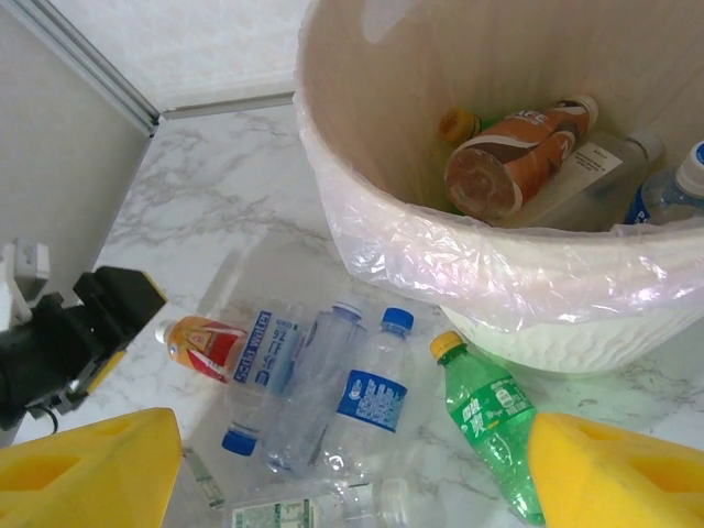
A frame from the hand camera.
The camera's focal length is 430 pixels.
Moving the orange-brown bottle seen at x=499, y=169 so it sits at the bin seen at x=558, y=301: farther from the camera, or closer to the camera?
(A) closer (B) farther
A
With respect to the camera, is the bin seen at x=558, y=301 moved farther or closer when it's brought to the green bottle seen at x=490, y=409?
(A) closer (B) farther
B
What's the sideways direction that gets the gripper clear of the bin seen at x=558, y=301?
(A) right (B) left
B
